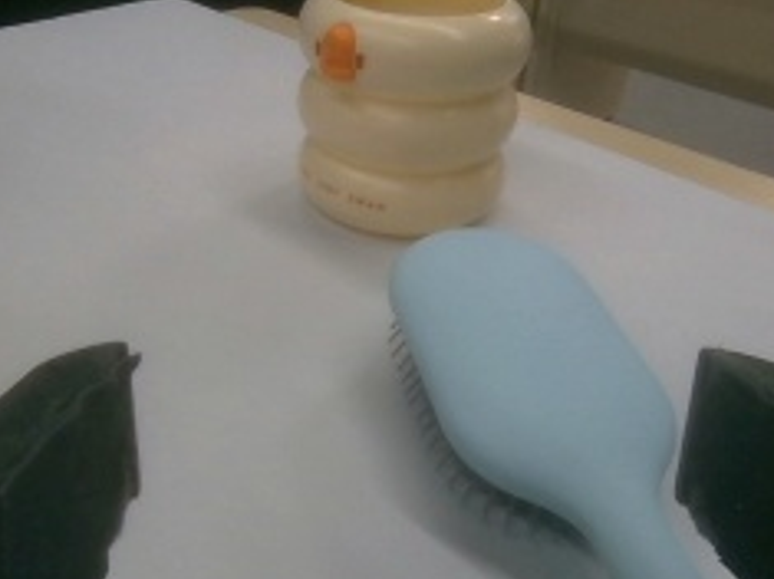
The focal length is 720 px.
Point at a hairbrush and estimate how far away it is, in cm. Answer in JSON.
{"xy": [545, 389], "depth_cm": 20.0}
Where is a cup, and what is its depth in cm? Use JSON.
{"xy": [413, 37], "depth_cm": 28.2}
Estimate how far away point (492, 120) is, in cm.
31.3
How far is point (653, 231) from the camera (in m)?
0.357
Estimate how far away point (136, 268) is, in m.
0.314
